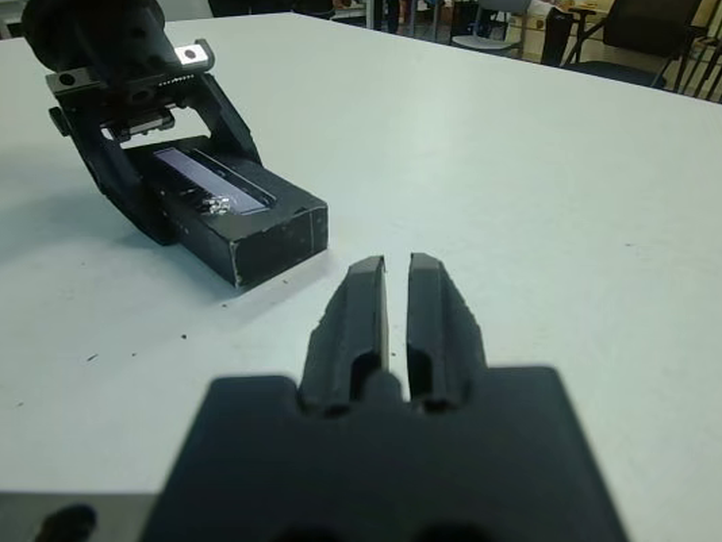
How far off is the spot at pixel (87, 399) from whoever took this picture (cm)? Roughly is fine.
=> Depth: 14 centimeters.
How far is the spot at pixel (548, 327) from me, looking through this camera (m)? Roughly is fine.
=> 0.16 meters.
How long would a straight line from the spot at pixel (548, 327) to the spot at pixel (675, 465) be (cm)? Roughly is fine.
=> Looks like 6 centimeters.
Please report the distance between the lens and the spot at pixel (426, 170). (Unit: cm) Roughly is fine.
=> It's about 27 centimeters away.
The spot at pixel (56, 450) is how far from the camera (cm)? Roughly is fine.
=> 12 centimeters.
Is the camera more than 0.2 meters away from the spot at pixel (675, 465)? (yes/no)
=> No.
